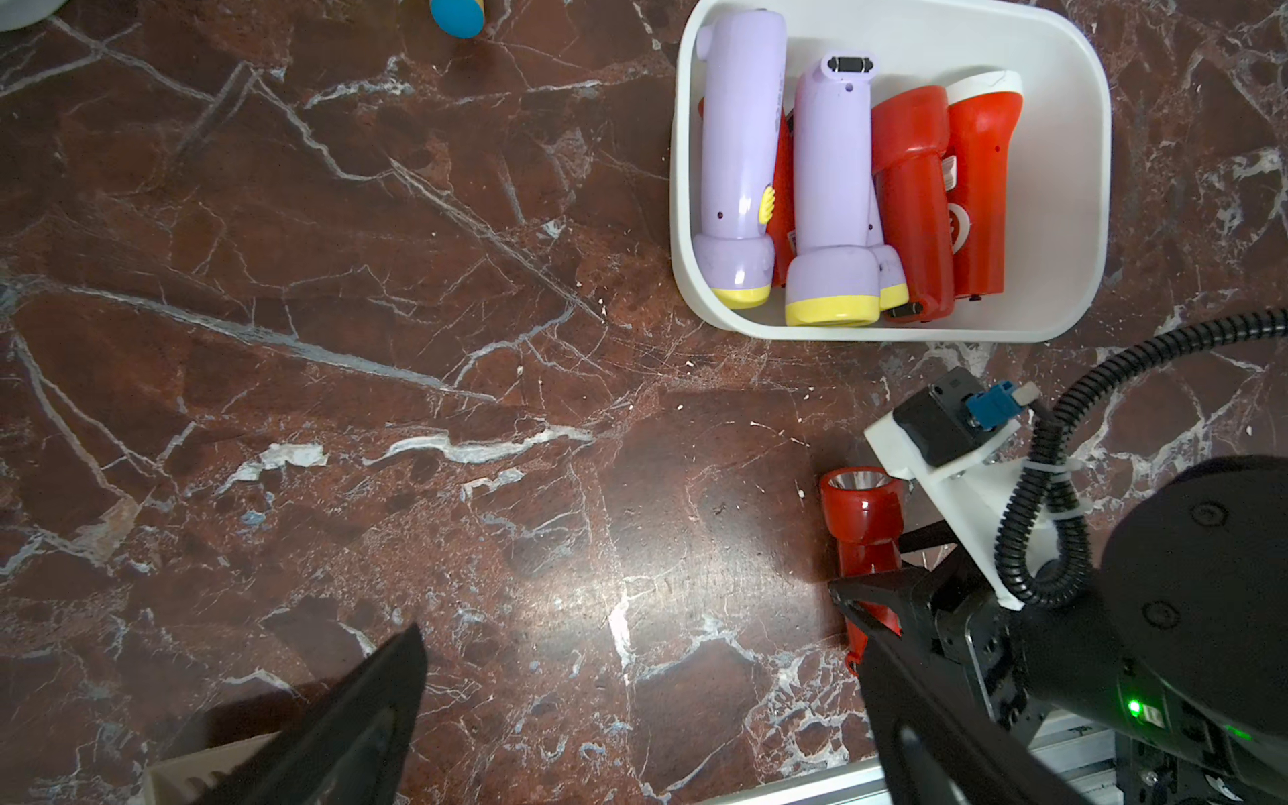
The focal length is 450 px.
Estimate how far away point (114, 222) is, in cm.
22.5
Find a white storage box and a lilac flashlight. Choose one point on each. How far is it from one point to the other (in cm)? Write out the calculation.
White storage box: pixel (932, 40), depth: about 24.8 cm
Lilac flashlight: pixel (744, 43), depth: about 19.6 cm
Difference in the image plane: about 12.3 cm
Depth difference = 24.8 - 19.6 = 5.2 cm
Total distance = sqrt(difference in the image plane^2 + depth difference^2) = sqrt(12.3^2 + 5.2^2) = 13.4 cm
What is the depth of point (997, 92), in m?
0.25
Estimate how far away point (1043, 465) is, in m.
0.17
